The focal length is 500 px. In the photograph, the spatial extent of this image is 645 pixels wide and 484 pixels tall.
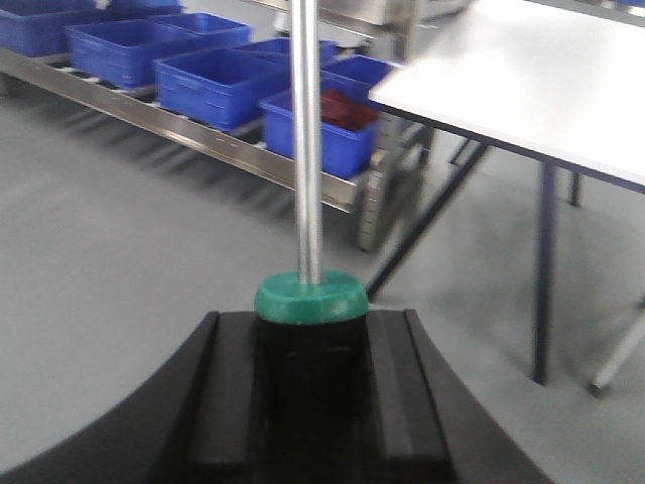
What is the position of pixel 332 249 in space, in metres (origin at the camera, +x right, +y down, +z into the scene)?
(0.069, 0.106, 1.769)

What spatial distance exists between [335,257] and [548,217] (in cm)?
75.7

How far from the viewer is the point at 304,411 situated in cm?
10.5

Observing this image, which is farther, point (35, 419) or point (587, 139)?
point (35, 419)

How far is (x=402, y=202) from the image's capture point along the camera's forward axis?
6.716 feet

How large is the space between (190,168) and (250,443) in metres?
2.094

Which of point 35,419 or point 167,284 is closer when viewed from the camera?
point 35,419

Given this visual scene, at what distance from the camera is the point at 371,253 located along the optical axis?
1781 mm

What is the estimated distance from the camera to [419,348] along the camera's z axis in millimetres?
98

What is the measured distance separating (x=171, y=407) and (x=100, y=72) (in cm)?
205.4

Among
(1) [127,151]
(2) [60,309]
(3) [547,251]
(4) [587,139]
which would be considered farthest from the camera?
(1) [127,151]

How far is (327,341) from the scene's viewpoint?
10.1 centimetres

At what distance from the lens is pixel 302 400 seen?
104 millimetres

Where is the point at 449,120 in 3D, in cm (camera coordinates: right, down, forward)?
(30.3, -21.9, 110.3)

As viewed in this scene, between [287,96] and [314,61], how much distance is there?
5.147ft

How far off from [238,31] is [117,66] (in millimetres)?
696

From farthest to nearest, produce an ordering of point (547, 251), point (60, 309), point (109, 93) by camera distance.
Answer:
point (109, 93), point (60, 309), point (547, 251)

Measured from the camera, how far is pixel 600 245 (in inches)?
76.29

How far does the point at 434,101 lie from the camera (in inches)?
45.37

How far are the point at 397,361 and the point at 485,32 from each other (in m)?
1.677

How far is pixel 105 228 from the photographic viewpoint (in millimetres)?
1762

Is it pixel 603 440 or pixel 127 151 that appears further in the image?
pixel 127 151

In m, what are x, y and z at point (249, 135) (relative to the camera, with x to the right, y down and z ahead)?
(-0.215, -0.286, 1.691)
